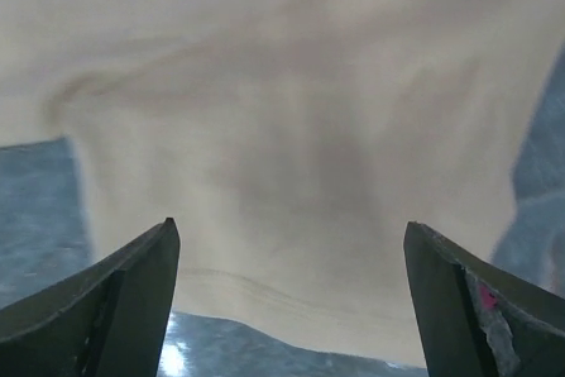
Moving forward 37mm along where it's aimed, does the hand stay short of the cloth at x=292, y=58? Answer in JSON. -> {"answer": true}
